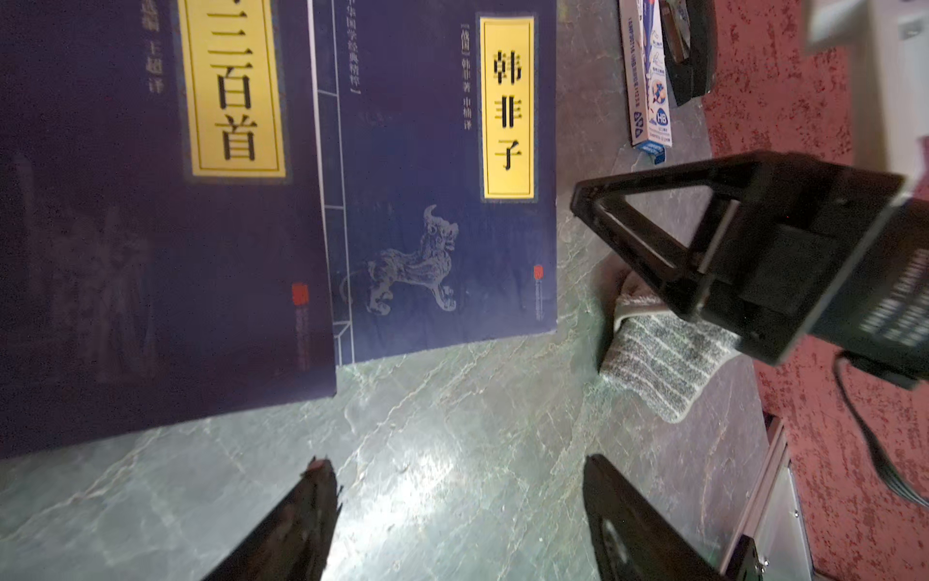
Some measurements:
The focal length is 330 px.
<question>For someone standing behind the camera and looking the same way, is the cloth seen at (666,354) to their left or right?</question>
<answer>right</answer>
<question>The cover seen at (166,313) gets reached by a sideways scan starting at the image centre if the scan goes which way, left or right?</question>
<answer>left</answer>
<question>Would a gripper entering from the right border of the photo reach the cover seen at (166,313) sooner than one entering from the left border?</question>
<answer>no</answer>
